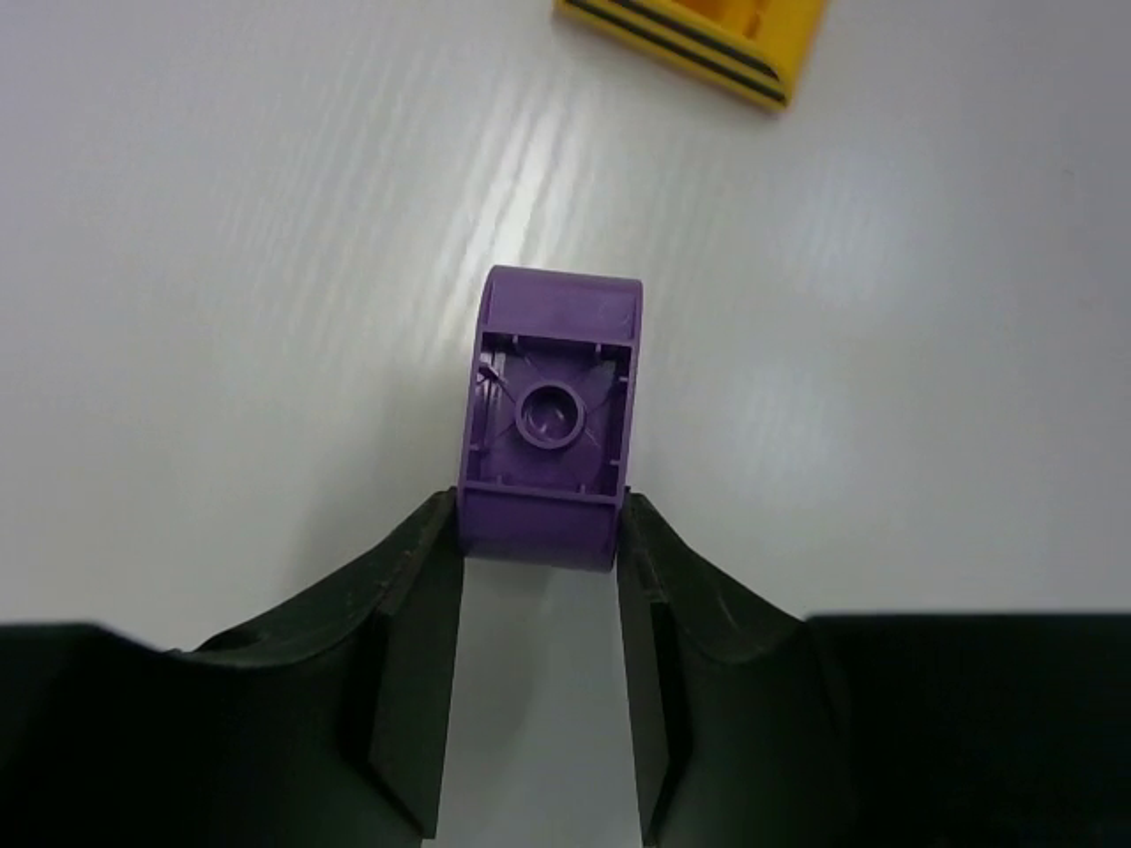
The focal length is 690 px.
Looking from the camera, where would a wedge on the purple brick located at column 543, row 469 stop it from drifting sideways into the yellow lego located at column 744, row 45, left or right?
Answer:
right
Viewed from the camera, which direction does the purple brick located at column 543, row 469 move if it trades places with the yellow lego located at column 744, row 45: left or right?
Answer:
right
